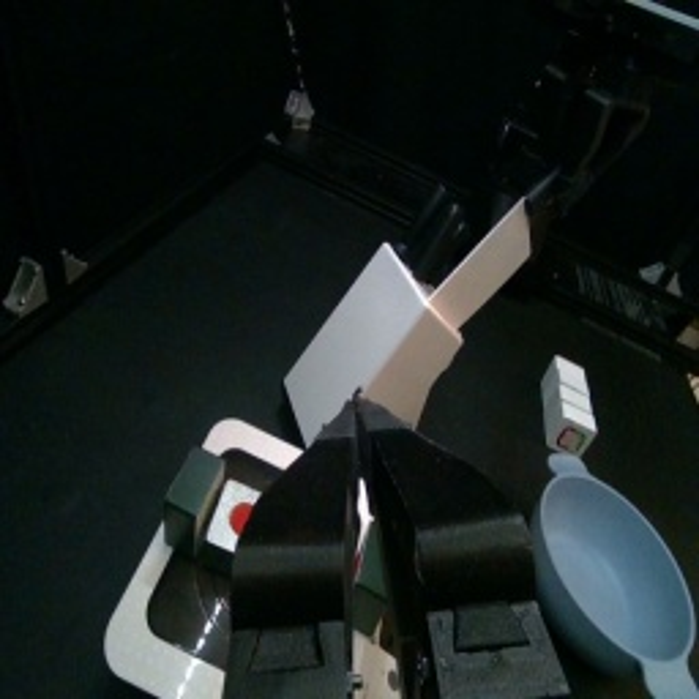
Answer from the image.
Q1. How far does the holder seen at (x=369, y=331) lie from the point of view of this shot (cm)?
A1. About 33.3 centimetres.

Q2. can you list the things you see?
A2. black gripper, white box-like block, blue bowl, small white blocks, white-rimmed tray, dark green block

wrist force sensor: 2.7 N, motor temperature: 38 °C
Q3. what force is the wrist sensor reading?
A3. 2.7 N

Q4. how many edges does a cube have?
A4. a cube has 12 edges.

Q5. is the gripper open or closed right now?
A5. it looks closed, or very nearly, with the finger tips touching.

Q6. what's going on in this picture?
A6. a black gripper points over a dark surface with a pale box-like object, a blue bowl with handles, some small blocks and a white-rimmed tray on it.

